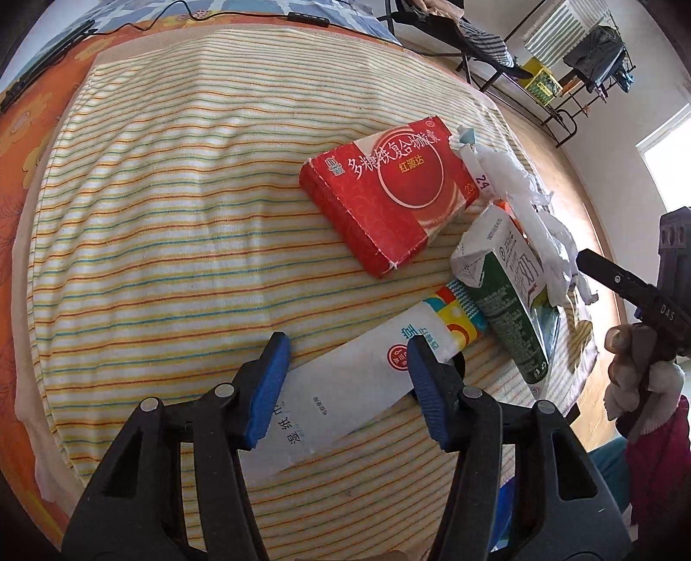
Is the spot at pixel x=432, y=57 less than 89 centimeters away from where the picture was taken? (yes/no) No.
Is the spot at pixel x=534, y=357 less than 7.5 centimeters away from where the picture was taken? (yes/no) No.
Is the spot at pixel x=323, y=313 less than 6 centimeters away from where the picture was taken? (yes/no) No.
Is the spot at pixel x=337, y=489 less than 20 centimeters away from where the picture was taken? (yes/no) Yes.
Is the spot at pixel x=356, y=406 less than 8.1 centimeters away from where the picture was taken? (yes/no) No.
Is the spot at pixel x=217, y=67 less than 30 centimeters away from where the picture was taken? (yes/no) Yes.
